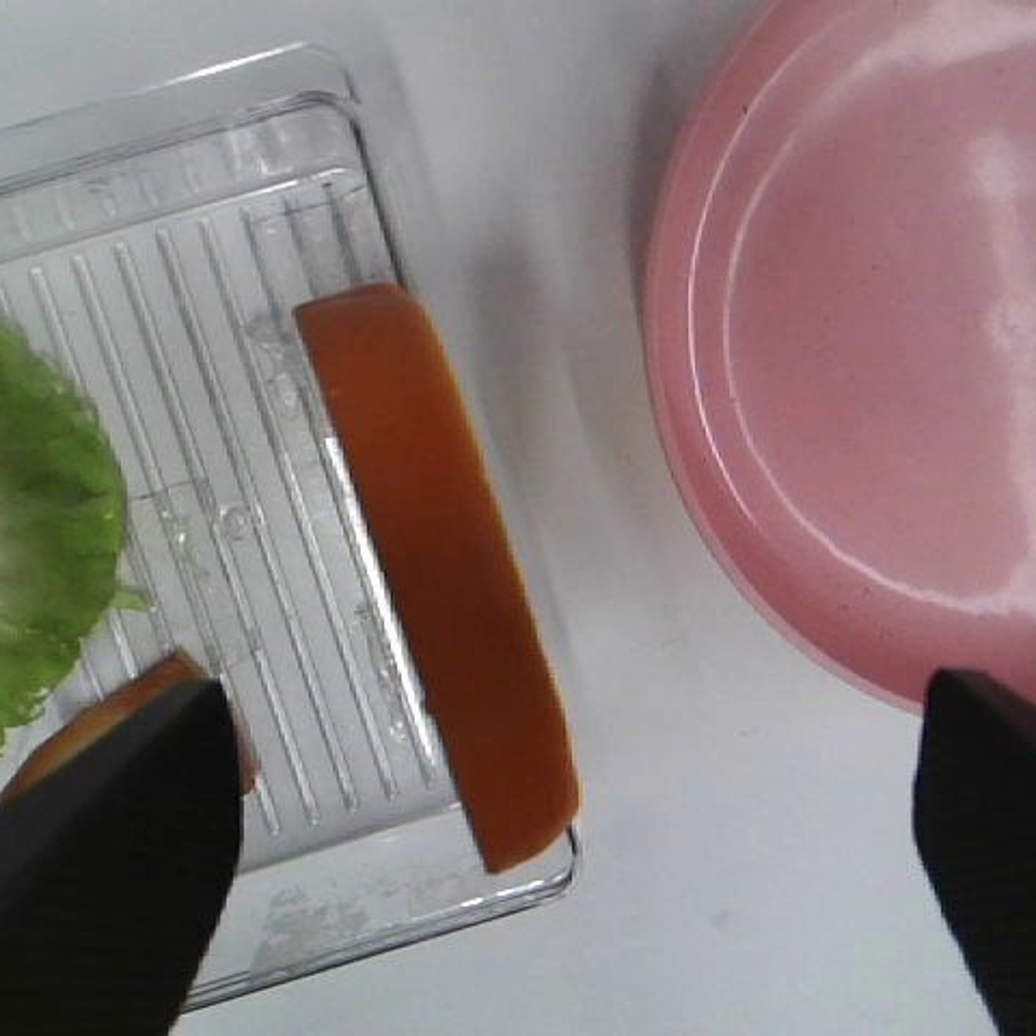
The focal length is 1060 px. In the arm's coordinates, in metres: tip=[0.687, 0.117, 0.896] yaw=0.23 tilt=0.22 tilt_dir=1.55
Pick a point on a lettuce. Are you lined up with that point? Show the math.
Lettuce: at (5, 480)
Where the gripper would land: (555, 648)
Error right in the picture ≈ -0.130 m
Error up in the picture ≈ 0.004 m
Picture right, in the arm's axes = (cos(yaw), sin(yaw)) = (cos(0.23), sin(0.23)) = (0.974, 0.228)
Picture up, in the arm's axes = (-sin(yaw), cos(yaw)) = (-0.228, 0.974)
Move = error right · picture right + error up · picture up = -0.130 · (0.974, 0.228) + 0.004 · (-0.228, 0.974) = (-0.128, -0.026) m
New position = tip + move = (0.687, 0.117) + (-0.128, -0.026) = (0.559, 0.091) m
Length of the move = √((-0.128)² + (-0.026)²) = 0.131 m
Lined up (within 0.02 m)? 0.131 ≥ 0.02, so no
